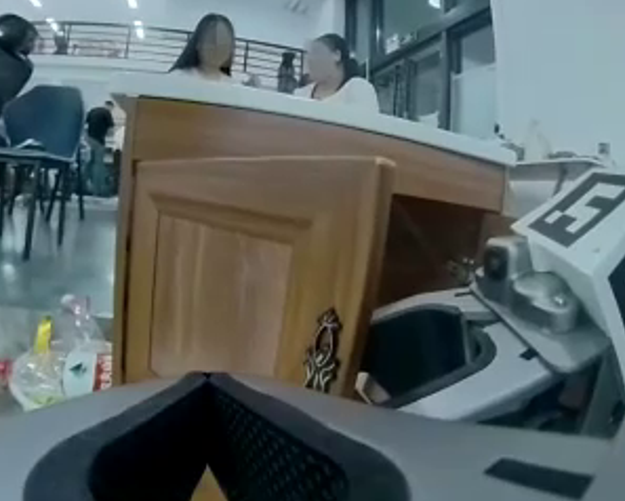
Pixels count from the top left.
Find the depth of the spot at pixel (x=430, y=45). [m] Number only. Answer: 3.72
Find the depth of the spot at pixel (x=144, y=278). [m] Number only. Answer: 0.30
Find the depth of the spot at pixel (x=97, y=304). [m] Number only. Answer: 0.74
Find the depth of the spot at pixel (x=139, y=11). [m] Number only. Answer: 4.48
